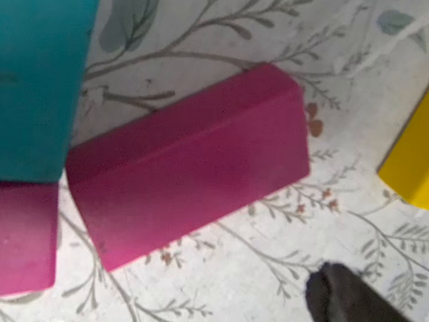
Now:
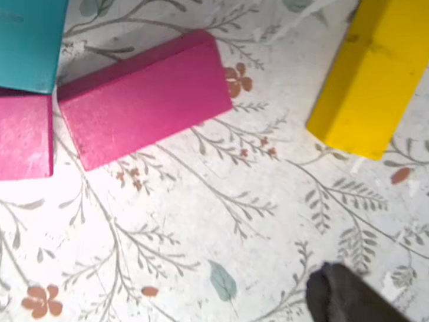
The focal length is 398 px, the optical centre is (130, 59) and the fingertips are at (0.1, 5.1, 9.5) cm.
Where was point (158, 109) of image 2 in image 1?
[210, 186]
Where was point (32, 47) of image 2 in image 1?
[31, 119]
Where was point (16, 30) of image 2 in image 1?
[5, 95]
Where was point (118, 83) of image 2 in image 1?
[157, 155]
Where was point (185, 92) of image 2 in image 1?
[252, 161]
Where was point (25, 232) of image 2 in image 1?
out of view
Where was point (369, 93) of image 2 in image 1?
out of view
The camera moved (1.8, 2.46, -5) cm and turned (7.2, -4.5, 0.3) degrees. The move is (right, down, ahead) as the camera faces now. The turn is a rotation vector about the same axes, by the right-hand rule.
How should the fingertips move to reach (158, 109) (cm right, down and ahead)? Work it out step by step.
Match in image 1: (210, 186)
Lens distortion: small
Without the rotation = (210, 186) rotated by (-7.2, 4.5, -0.3) degrees = (249, 246)
Shift in y = 246 - 109 = 137 px
Pixels from centre = 246 - 59 = 187 px
Depth = (focal length * move down - pixels from centre * move ahead) / shift = (398 * 2.46 - 187 * (-5)) / 137 = (979.08 - (-935)) / 137 = 1914.08 / 137 = 14.0 cm
Right of the camera = (x - centre x) * depth / focal length = (158 - 130) * 14.0 / 398 = 1.0 cm
Down from the camera = (y - centre y) * depth / focal length = (109 - 59) * 14.0 / 398 = 1.8 cm
Offset = (right, down, depth) - fingertips = (1.0, 1.8, 14.0) - (0.1, 5.1, 9.5) = (0.9, -3.3, 4.5) cm
Between the fingers? no
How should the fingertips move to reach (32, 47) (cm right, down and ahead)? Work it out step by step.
Match in image 1: (31, 119)
Lens distortion: small
Without the rotation = (31, 119) rotated by (-7.2, 4.5, -0.3) degrees = (62, 170)
Shift in y = 170 - 47 = 123 px
Pixels from centre = 170 - 59 = 111 px
Depth = (focal length * move down - pixels from centre * move ahead) / shift = (398 * 2.46 - 111 * (-5)) / 123 = (979.08 - (-555)) / 123 = 1534.08 / 123 = 12.5 cm
Right of the camera = (x - centre x) * depth / focal length = (32 - 130) * 12.5 / 398 = -3.1 cm
Down from the camera = (y - centre y) * depth / focal length = (47 - 59) * 12.5 / 398 = -0.4 cm
Offset = (right, down, depth) - fingertips = (-3.1, -0.4, 12.5) - (0.1, 5.1, 9.5) = (-3.2, -5.5, 3.0) cm
Between the fingers? no
